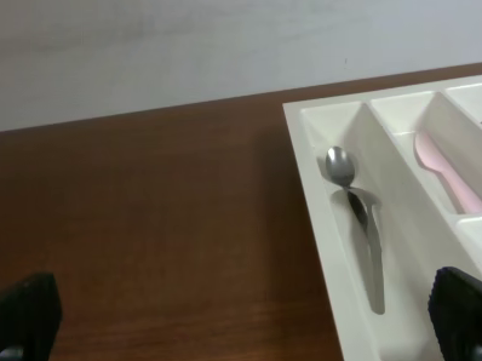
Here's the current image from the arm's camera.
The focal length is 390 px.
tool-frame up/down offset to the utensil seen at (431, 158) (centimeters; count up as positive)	-11
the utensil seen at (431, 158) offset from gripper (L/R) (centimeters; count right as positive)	+19
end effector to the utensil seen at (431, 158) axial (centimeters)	29
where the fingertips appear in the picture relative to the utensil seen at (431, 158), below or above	below
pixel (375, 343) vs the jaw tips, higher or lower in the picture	lower
